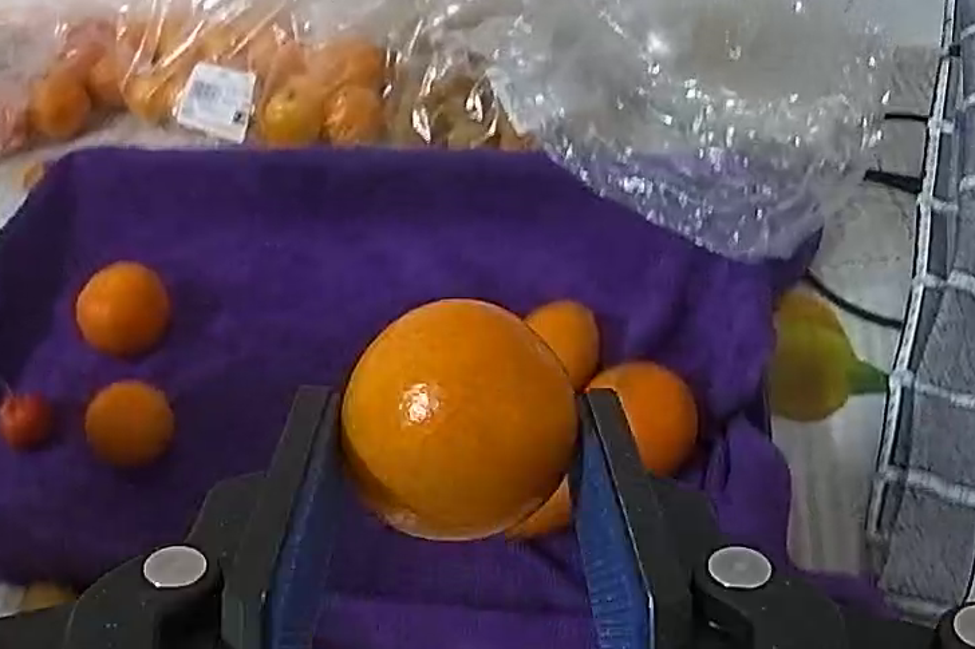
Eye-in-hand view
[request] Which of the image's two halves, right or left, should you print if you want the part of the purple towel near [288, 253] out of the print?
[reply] right
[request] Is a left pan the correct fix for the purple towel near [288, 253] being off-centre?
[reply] yes
